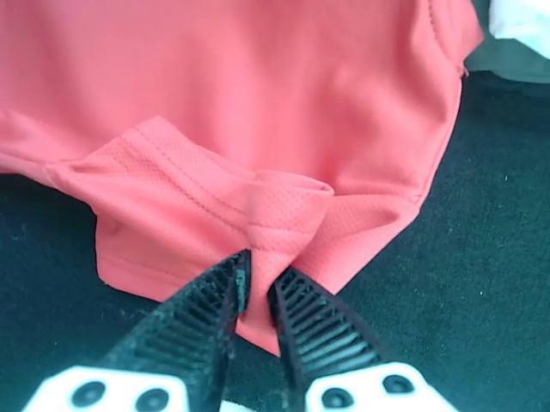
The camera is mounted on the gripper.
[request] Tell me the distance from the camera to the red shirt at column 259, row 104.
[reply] 17.5 cm
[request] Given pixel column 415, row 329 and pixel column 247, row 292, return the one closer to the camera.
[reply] Pixel column 247, row 292
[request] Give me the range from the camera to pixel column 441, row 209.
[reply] 20.2 cm
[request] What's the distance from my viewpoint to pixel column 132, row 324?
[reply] 21.3 cm
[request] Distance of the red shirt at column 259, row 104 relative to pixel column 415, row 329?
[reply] 14.9 cm
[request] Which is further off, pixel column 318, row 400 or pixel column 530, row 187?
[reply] Pixel column 530, row 187
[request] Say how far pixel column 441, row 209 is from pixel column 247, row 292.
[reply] 12.4 cm
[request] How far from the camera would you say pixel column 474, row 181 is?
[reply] 20.0 cm
